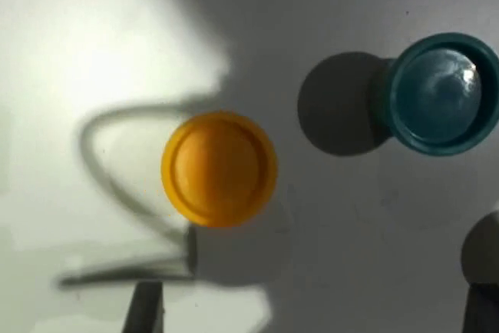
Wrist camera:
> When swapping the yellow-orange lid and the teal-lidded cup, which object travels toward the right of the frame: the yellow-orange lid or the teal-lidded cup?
the yellow-orange lid
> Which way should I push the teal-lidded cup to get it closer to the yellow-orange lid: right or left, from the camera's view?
left
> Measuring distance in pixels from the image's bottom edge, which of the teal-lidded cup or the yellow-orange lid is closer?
the yellow-orange lid
